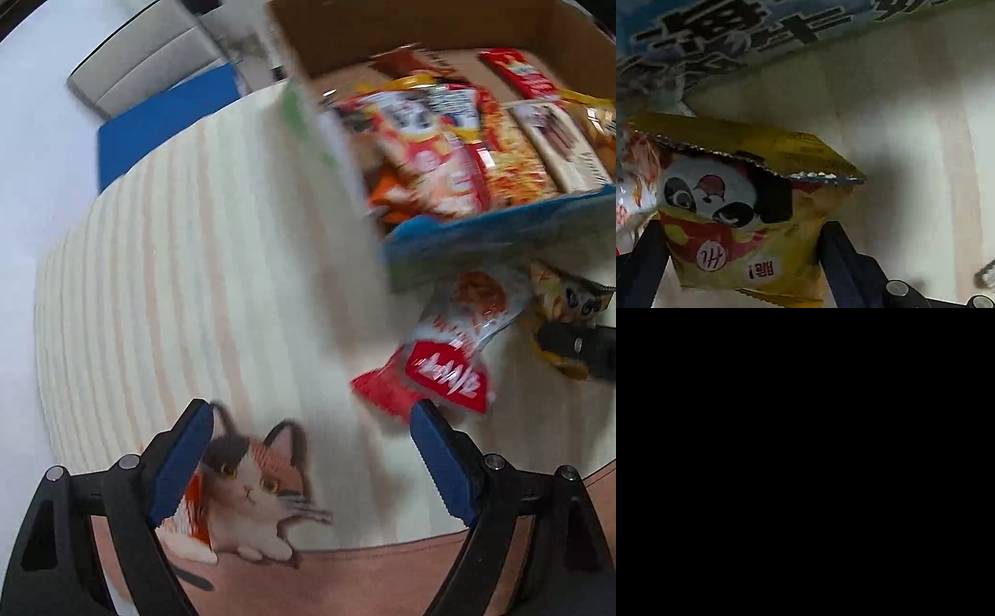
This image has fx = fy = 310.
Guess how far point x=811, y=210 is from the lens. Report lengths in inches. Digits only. 3.9
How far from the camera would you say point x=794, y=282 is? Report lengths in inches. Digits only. 4.1
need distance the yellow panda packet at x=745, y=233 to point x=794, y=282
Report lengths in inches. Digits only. 1.1
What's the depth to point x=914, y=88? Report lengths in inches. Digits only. 4.1
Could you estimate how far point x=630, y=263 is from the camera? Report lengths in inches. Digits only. 3.1
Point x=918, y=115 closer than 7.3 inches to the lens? yes
